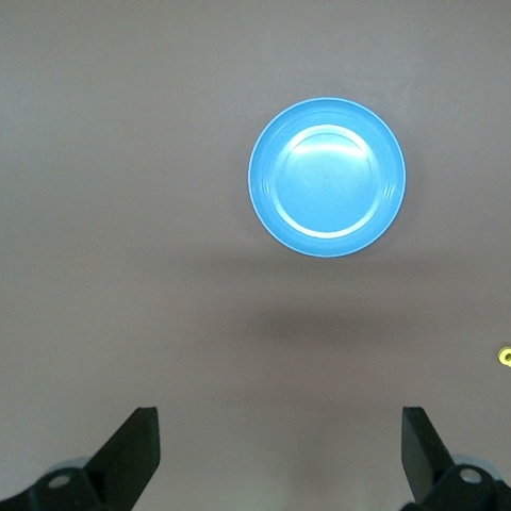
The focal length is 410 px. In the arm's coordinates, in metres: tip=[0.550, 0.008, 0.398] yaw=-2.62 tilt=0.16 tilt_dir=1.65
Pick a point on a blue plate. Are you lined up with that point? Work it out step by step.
Blue plate: pixel (327, 175)
Where the gripper would land: (320, 236)
Gap right in the image ≈ 0.009 m
Gap up in the image ≈ 0.080 m
Image right, in the arm's axes = (cos(yaw), sin(yaw)) = (cos(-2.62), sin(-2.62)) = (-0.867, -0.498)
Image up, in the arm's axes = (-sin(yaw), cos(yaw)) = (0.498, -0.867)
Move = gap right × image right + gap up × image up = 0.009 × (-0.867, -0.498) + 0.080 × (0.498, -0.867) = (0.032, -0.074) m
Target = tip + move = (0.550, 0.008) + (0.032, -0.074) = (0.582, -0.066) m
Length of the move = √(0.032² + (-0.074)²) = 0.081 m
Lined up (within 0.02 m)? 0.081 ≥ 0.02, so no
